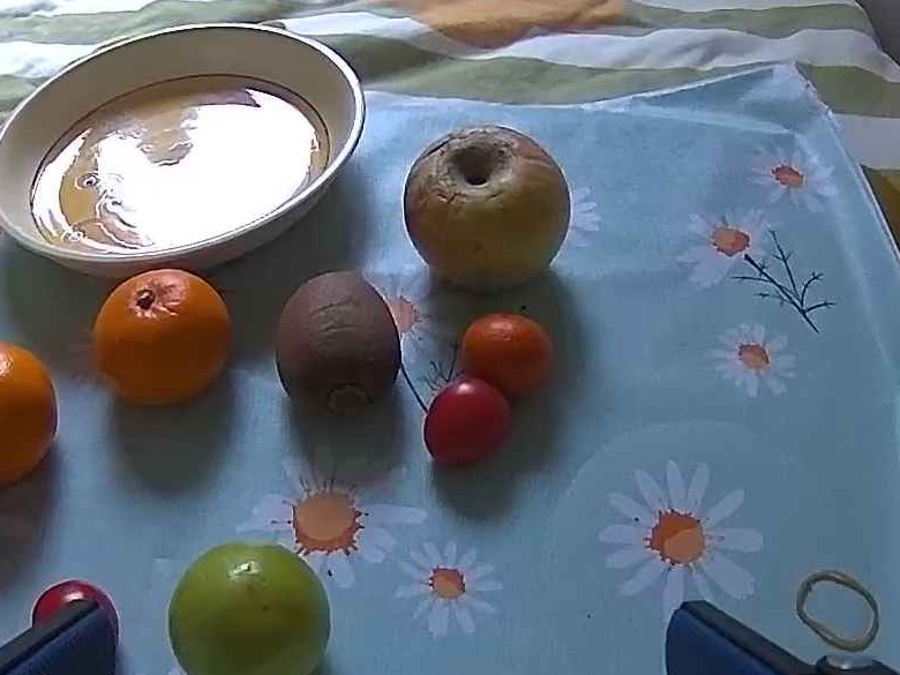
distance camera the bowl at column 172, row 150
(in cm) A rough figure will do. 44 cm.
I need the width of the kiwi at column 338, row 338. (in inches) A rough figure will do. 2 in.
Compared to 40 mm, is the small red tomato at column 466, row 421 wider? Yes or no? No.
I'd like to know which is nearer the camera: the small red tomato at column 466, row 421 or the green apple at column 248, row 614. The green apple.
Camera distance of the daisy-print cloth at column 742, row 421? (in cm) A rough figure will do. 34 cm.
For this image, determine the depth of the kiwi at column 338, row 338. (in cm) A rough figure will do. 33 cm.
